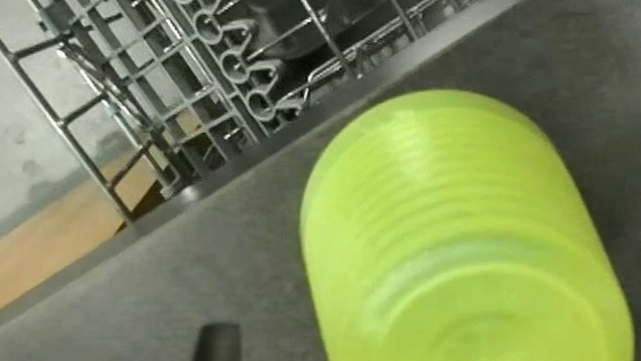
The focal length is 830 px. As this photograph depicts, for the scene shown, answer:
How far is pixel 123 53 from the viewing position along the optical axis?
1.290ft

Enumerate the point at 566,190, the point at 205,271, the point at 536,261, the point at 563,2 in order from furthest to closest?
the point at 205,271 > the point at 563,2 > the point at 566,190 > the point at 536,261

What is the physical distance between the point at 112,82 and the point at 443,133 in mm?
248

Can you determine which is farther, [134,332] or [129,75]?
[129,75]

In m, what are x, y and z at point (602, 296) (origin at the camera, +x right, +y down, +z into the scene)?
(0.052, 0.021, 0.151)

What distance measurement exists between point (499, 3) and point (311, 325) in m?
0.10

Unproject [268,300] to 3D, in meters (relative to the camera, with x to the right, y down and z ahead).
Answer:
(-0.015, 0.035, 0.243)

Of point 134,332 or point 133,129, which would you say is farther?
point 133,129

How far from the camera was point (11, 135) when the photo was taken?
3.736 feet

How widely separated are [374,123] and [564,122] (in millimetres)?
59

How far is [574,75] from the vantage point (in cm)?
22.2

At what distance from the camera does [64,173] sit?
1150 mm

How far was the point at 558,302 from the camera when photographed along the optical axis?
0.488 feet

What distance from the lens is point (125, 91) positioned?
40.1 cm

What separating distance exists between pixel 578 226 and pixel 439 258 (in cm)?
3.5

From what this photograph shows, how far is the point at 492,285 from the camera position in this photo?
148mm

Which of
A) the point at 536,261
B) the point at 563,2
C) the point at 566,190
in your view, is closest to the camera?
the point at 536,261

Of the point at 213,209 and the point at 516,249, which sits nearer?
the point at 516,249

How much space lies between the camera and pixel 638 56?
0.22 m

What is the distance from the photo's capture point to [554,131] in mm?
226

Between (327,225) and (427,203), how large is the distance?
30 mm

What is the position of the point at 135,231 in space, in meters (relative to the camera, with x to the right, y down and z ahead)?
(-0.057, 0.016, 0.254)

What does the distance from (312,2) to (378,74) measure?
257mm
